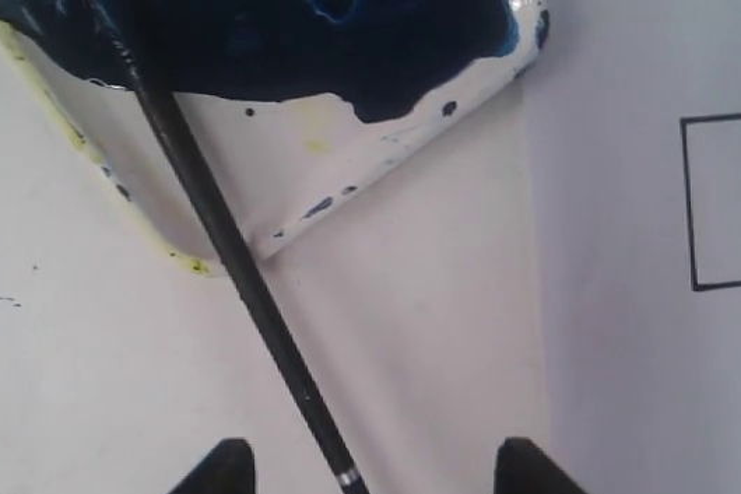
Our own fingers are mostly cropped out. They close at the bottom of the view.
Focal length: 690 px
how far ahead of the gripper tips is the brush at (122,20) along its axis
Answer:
7.7 in along the approach axis.
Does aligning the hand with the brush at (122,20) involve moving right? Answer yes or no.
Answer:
No.
